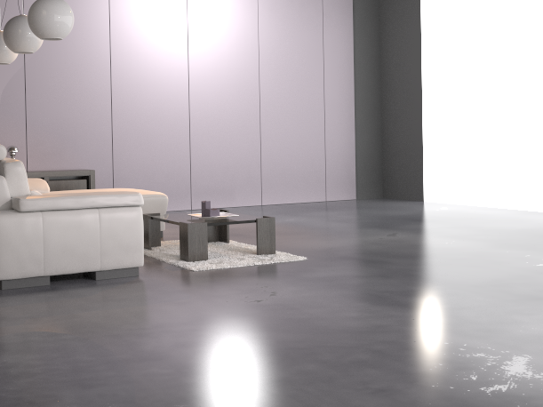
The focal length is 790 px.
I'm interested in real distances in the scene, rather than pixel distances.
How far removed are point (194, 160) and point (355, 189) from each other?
2.48m

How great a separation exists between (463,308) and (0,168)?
290cm

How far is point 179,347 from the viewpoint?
327 cm

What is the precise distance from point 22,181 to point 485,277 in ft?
9.45

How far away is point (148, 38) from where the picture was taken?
9326 mm

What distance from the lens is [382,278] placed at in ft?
15.8

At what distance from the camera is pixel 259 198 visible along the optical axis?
10226 millimetres

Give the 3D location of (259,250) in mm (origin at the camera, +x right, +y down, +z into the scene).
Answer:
(-92, 336, 5743)

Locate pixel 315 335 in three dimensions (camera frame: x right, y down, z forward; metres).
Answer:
(0.19, 0.57, 3.45)

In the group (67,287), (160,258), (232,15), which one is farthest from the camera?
(232,15)

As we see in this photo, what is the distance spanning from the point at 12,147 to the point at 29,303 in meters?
4.57

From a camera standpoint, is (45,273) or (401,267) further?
(401,267)

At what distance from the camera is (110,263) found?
4.88 meters

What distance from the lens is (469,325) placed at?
11.8 ft

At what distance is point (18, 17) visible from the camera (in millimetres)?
5853

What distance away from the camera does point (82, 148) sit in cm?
901

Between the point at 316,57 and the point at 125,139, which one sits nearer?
the point at 125,139

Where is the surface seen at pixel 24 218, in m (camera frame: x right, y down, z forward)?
(-1.46, 0.09, 4.60)

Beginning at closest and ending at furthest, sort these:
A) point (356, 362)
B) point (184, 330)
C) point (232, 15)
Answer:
point (356, 362) → point (184, 330) → point (232, 15)

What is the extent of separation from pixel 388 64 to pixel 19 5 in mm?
5042

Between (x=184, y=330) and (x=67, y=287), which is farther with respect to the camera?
(x=67, y=287)

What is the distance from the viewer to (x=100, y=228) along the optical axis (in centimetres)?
483

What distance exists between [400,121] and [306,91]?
139cm
